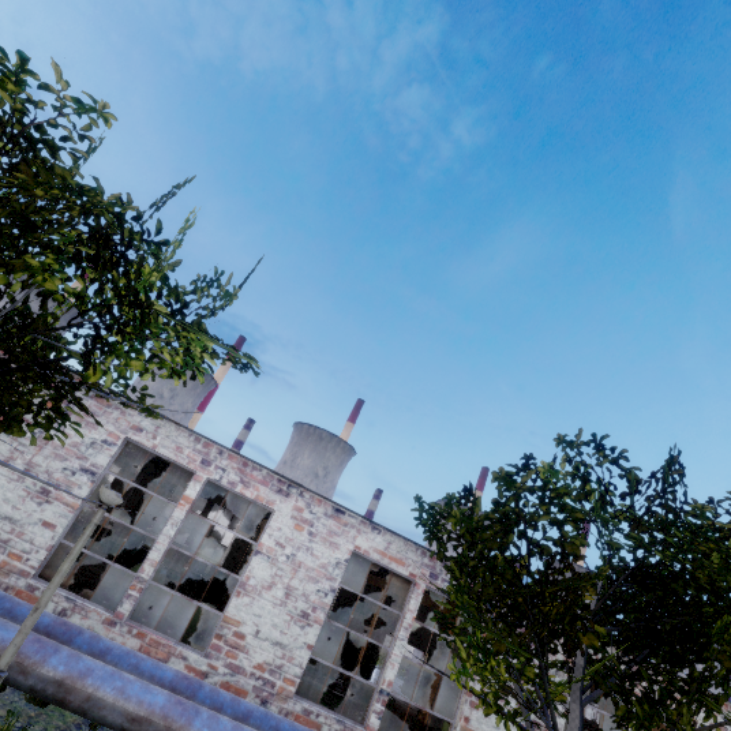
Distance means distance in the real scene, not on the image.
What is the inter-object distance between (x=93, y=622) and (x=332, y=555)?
4916mm

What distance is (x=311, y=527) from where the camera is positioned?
977 cm

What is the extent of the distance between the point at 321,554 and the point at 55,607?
17.4 feet

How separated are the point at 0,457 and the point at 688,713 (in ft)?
37.6

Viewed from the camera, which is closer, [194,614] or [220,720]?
[220,720]

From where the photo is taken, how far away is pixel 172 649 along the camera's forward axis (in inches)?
320

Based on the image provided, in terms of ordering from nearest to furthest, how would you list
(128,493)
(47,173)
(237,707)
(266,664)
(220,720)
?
(47,173), (220,720), (237,707), (266,664), (128,493)

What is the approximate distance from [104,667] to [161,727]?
1.08 meters

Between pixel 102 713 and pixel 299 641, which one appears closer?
pixel 102 713

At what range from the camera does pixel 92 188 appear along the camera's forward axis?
377cm

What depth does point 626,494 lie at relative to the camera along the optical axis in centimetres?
645

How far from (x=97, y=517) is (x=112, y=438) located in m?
4.96

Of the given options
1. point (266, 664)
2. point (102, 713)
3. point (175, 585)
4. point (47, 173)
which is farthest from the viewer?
point (175, 585)

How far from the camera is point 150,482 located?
64.2 feet

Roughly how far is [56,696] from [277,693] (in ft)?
15.8

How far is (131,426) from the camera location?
30.5 feet

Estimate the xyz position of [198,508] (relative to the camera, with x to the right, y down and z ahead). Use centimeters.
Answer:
(-1162, 997, 2889)

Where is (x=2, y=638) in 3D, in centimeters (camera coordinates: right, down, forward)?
(-459, 347, 501)

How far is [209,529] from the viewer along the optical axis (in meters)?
28.6

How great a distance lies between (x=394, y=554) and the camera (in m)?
10.2

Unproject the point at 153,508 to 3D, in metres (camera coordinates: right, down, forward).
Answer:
(-9.98, 6.75, 19.44)

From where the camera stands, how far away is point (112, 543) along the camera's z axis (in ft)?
59.8

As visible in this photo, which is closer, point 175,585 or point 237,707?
point 237,707
